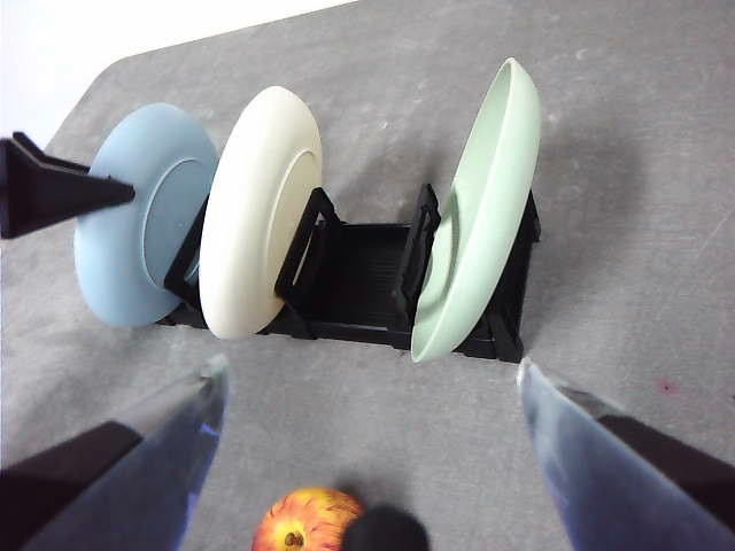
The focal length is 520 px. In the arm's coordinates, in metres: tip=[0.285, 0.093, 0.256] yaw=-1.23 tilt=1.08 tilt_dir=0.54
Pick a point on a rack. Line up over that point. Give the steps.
Rack: at (369, 277)
Going straight down, the gripper lands: below the picture
Offset right in the picture ≈ -0.088 m
Offset up in the picture ≈ 0.225 m
Picture right, in the arm's axes = (cos(yaw), sin(yaw)) = (cos(-1.23), sin(-1.23)) = (0.334, -0.942)
Picture up, in the arm's axes = (-sin(yaw), cos(yaw)) = (0.942, 0.334)
Move = offset right × picture right + offset up × picture up = -0.088 × (0.334, -0.942) + 0.225 × (0.942, 0.334) = (0.183, 0.158) m
New position = tip + move = (0.285, 0.093) + (0.183, 0.158) = (0.468, 0.251) m
Length of the move = √(0.183² + 0.158²) = 0.242 m
Already lined up (within 0.02 m)? 0.242 ≥ 0.02, so no
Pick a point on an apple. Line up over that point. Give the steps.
Apple: at (304, 524)
Going straight down, the gripper lands: below the picture
Offset right in the picture ≈ -0.108 m
Offset up in the picture ≈ 0.012 m
Picture right, in the arm's axes = (cos(yaw), sin(yaw)) = (cos(-1.23), sin(-1.23)) = (0.334, -0.942)
Picture up, in the arm's axes = (-sin(yaw), cos(yaw)) = (0.942, 0.334)
Move = offset right × picture right + offset up × picture up = -0.108 × (0.334, -0.942) + 0.012 × (0.942, 0.334) = (-0.025, 0.106) m
New position = tip + move = (0.285, 0.093) + (-0.025, 0.106) = (0.260, 0.199) m
Length of the move = √((-0.025)² + 0.106²) = 0.109 m
Already lined up (within 0.02 m)? 0.109 ≥ 0.02, so no
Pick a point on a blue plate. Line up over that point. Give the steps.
Blue plate: at (138, 229)
Going straight down, the gripper lands: below the picture
Offset right in the picture ≈ -0.231 m
Offset up in the picture ≈ 0.214 m
Picture right, in the arm's axes = (cos(yaw), sin(yaw)) = (cos(-1.23), sin(-1.23)) = (0.334, -0.942)
Picture up, in the arm's axes = (-sin(yaw), cos(yaw)) = (0.942, 0.334)
Move = offset right × picture right + offset up × picture up = -0.231 × (0.334, -0.942) + 0.214 × (0.942, 0.334) = (0.124, 0.289) m
New position = tip + move = (0.285, 0.093) + (0.124, 0.289) = (0.409, 0.382) m
Length of the move = √(0.124² + 0.289²) = 0.314 m
Already lined up (within 0.02 m)? 0.314 ≥ 0.02, so no
